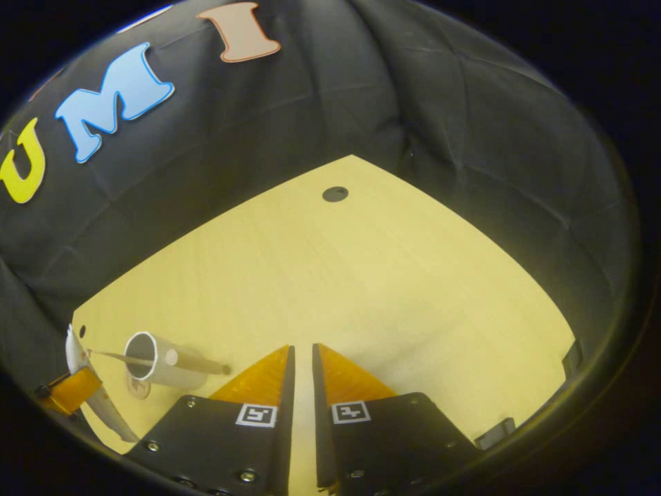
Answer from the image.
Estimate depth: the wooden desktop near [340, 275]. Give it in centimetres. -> 33.7cm
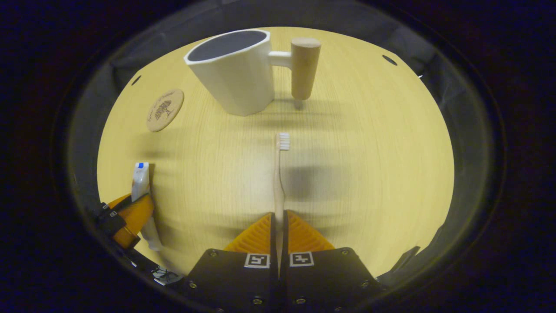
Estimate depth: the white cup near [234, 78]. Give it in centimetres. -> 9.2cm
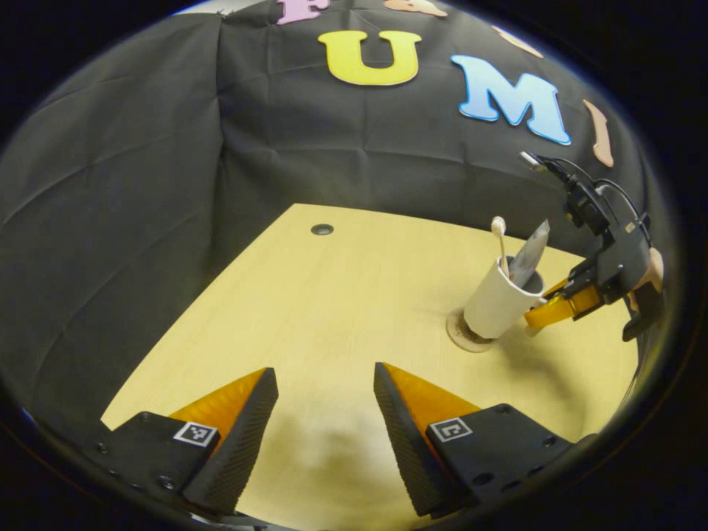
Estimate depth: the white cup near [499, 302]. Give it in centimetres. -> 26.3cm
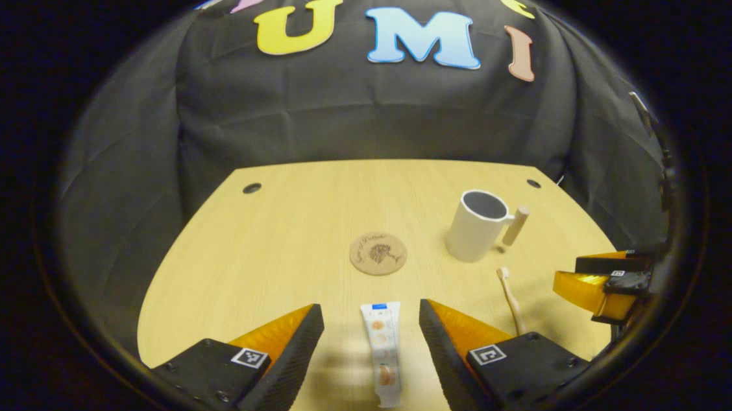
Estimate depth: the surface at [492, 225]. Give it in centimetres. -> 25.6cm
